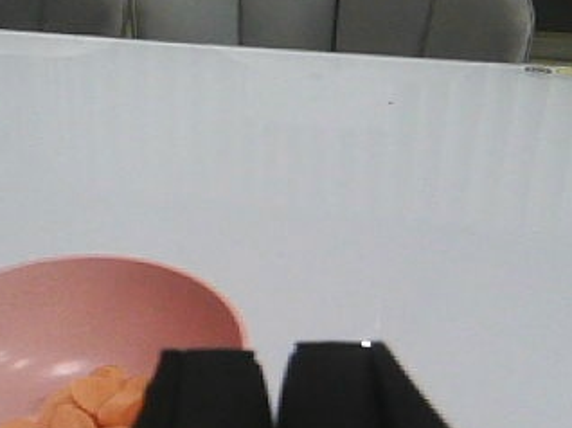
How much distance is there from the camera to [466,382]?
1.418ft

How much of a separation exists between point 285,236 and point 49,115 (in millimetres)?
264

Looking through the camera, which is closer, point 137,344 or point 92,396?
point 92,396

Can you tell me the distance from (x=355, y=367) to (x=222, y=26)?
1051 mm

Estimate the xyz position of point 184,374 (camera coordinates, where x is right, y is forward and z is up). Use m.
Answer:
(-0.012, 0.106, -0.019)

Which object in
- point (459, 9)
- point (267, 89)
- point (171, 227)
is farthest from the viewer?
point (459, 9)

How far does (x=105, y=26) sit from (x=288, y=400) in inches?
40.42

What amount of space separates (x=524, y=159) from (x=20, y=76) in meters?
0.440

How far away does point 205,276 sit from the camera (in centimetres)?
50.5

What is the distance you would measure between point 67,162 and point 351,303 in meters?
0.254

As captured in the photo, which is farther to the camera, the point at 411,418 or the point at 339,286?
the point at 339,286

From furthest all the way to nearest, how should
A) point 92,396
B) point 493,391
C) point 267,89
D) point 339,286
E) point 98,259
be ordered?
point 267,89 → point 339,286 → point 493,391 → point 98,259 → point 92,396

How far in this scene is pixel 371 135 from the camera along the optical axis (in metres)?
0.697

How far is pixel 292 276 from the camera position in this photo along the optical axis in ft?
1.670

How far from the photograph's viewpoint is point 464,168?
651 millimetres

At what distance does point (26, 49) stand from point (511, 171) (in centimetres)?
48.2

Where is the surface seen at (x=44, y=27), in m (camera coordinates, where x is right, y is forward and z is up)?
(-0.318, 1.145, 0.245)

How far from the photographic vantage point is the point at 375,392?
106 millimetres

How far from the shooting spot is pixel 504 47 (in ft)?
3.350

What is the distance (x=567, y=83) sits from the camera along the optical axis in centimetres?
82.3

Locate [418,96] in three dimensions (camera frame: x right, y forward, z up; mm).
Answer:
(116, 779, 104)

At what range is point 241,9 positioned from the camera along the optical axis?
1139 mm

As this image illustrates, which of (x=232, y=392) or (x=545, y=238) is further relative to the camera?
(x=545, y=238)
